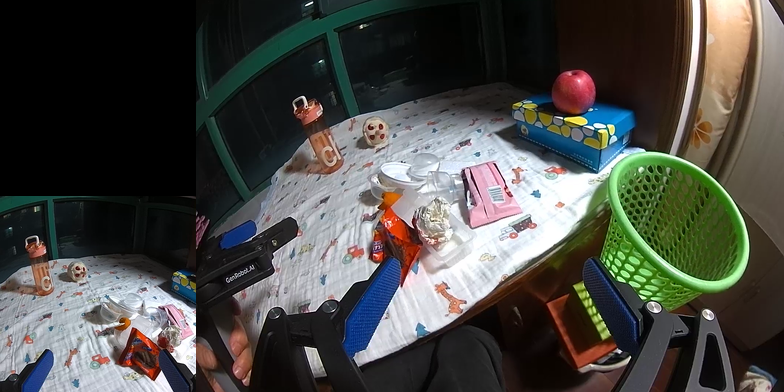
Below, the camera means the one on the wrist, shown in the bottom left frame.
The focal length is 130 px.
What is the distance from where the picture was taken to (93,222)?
69.7 cm

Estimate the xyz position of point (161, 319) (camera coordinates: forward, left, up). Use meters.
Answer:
(0.325, -0.176, -0.068)

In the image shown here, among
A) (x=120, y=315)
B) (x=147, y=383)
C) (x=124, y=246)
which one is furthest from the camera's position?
(x=124, y=246)

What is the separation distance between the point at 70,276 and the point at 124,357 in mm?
426

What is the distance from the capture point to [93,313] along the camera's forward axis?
390 millimetres

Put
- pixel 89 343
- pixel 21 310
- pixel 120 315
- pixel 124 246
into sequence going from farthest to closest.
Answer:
1. pixel 124 246
2. pixel 21 310
3. pixel 120 315
4. pixel 89 343

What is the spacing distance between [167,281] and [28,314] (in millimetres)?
616

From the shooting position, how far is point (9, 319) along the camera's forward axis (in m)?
0.379

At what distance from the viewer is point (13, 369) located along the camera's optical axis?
0.735 ft

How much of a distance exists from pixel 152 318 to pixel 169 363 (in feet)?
0.992

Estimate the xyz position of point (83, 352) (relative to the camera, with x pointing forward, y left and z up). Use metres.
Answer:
(0.273, 0.035, -0.132)

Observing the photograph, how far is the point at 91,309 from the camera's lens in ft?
1.326

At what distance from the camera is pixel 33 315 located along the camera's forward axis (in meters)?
0.389

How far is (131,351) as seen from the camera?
235 millimetres

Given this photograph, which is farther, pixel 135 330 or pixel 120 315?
pixel 120 315

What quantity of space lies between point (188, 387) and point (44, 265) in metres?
0.499

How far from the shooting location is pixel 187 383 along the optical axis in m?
0.049

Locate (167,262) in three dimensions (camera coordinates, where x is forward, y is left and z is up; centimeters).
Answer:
(77.3, -46.0, 22.6)

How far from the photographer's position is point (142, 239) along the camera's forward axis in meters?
0.890

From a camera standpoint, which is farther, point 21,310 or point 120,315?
point 21,310

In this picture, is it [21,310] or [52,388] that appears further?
[21,310]

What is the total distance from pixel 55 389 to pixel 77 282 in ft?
1.448

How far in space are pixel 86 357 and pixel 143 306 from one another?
9.08 inches
